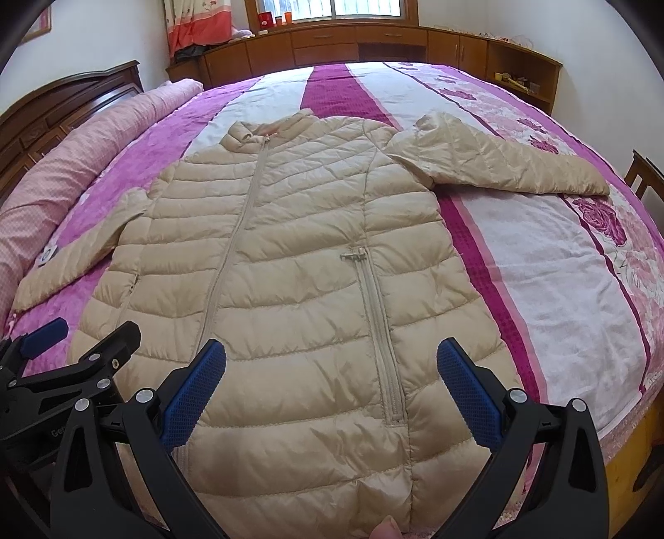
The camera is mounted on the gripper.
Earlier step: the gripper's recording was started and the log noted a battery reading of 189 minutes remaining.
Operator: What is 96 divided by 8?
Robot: 12
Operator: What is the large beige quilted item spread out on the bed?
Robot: It is a padded jacket with a zip down the front.
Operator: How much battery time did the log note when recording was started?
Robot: 189 minutes
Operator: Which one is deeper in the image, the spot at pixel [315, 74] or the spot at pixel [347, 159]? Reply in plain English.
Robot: The more distant is the spot at pixel [315, 74].
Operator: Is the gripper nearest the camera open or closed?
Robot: It is open.
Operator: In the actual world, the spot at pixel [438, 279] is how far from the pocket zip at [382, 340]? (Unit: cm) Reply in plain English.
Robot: Just about 7.1 centimetres.
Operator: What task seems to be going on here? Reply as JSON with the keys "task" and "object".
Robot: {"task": "handling or folding a garment laid on a bed", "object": "jacket"}
